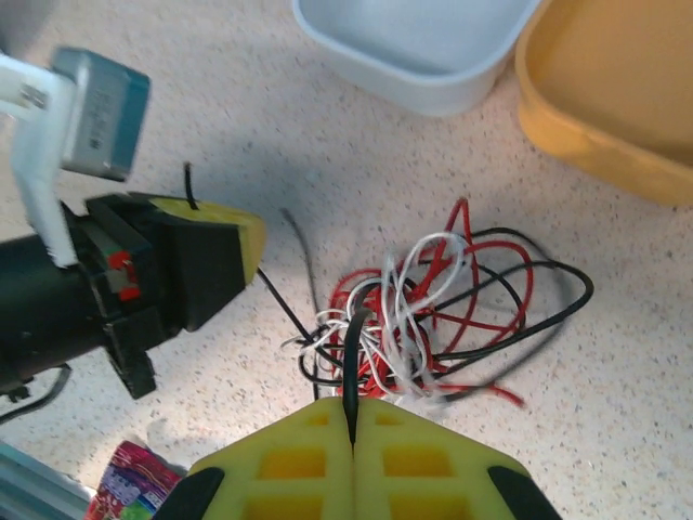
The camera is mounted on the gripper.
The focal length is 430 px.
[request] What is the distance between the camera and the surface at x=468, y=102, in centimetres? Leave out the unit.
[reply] 29.7
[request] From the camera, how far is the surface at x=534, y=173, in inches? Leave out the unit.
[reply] 11.8
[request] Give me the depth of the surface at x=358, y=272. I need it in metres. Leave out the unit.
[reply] 0.309
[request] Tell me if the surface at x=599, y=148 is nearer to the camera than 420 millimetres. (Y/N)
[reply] Y.
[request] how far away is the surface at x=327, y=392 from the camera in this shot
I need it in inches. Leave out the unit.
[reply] 11.6
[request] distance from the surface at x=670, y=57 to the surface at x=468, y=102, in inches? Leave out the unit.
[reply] 5.7
